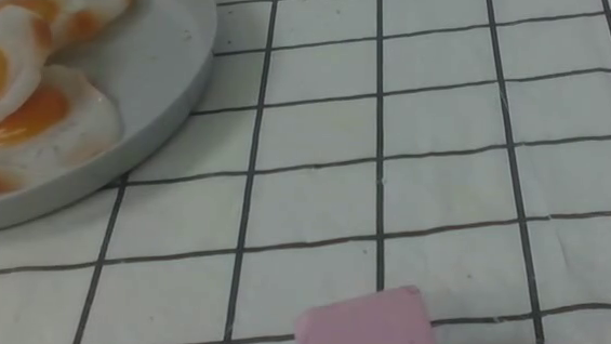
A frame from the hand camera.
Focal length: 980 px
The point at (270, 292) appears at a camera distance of 318 mm.
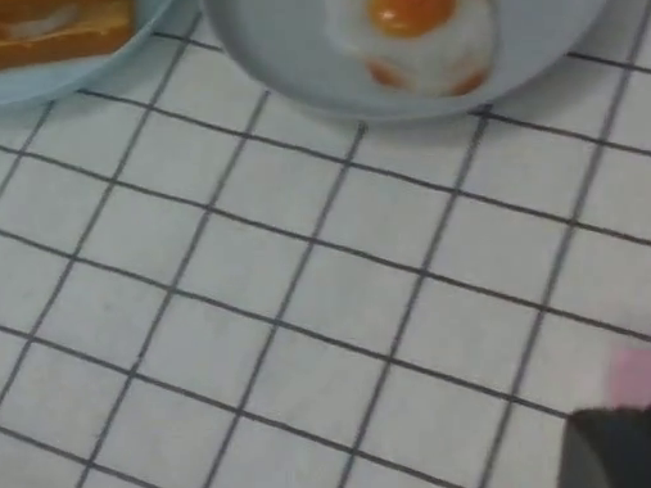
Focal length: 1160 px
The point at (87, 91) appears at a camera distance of 536 mm.
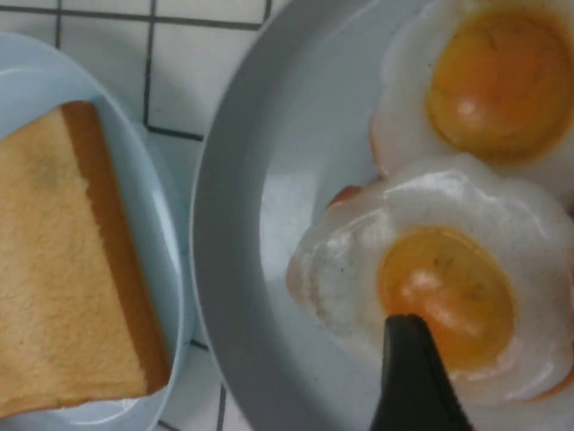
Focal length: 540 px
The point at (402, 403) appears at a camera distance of 87 mm.
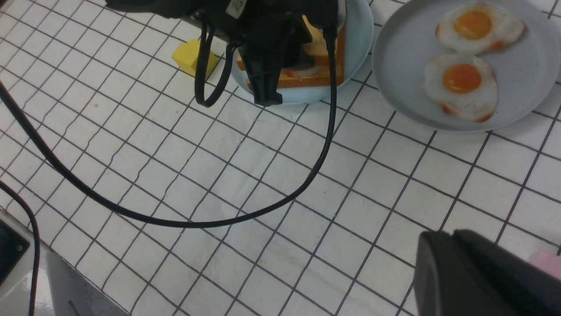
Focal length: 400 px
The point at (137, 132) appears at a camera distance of 525 mm.
